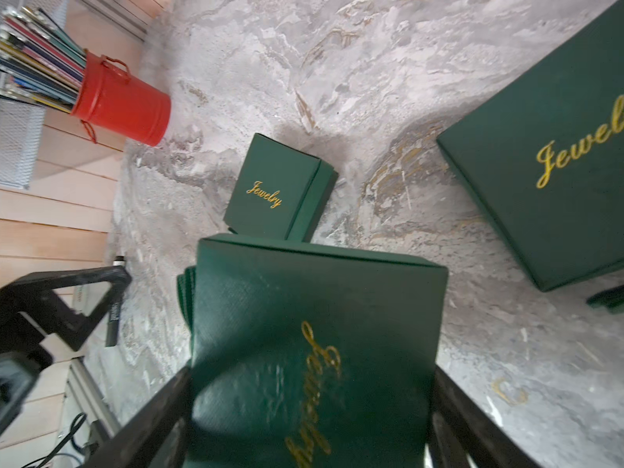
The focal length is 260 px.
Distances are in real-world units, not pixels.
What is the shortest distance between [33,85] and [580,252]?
0.546m

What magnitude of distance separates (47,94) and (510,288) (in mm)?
541

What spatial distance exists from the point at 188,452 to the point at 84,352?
66.2 centimetres

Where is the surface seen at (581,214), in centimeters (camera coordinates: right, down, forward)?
(11.0, -0.7, 10.7)

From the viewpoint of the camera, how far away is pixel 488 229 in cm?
15.5

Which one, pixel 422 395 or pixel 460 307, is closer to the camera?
pixel 422 395

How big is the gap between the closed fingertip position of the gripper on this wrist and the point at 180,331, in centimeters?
30.1

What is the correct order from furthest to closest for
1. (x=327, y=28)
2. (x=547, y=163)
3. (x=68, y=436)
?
(x=68, y=436) → (x=327, y=28) → (x=547, y=163)

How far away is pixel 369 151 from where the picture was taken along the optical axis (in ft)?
0.683

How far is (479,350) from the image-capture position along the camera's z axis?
151mm

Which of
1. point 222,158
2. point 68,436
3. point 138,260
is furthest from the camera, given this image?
point 68,436

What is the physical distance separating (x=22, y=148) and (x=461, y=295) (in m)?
0.619

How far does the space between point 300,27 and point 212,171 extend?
0.186m

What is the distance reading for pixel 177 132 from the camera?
418 millimetres

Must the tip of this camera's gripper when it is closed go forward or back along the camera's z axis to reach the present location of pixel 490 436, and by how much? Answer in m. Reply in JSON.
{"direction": "back", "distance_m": 0.032}

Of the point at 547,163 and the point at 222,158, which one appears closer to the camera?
the point at 547,163

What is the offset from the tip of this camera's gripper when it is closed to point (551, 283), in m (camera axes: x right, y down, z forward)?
(0.100, -0.030, 0.013)

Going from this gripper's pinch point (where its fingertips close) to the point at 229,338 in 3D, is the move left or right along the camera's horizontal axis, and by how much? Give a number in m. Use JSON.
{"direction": "left", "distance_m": 0.027}

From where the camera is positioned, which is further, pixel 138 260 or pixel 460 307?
pixel 138 260

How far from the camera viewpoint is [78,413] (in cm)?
51.9

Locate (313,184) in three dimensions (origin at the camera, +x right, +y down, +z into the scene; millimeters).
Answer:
(1, -35, 197)

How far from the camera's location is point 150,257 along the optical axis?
416 millimetres

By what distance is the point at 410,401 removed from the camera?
0.283 ft

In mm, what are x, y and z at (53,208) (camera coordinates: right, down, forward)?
(-530, -48, 530)

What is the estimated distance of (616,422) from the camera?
118 mm

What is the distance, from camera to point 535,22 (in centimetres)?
15.3

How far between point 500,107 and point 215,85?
35.8 cm
